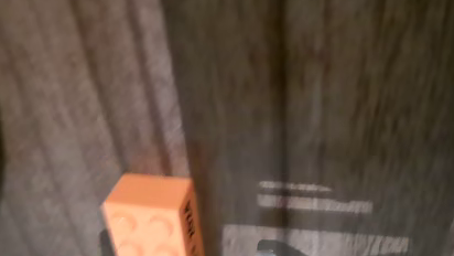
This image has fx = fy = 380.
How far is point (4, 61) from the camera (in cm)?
9.1
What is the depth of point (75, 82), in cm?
8.8
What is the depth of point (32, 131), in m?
0.100
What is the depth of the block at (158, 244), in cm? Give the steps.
Real size: about 2.1 cm
Opposite edges: (115, 251), (201, 239)
Size in pixels = sqrt((201 - 115)^2 + (251 - 239)^2) = 87 px
Distance = focal length * real size / size in pixels = 380 * 2.1 / 87 = 9.2 cm
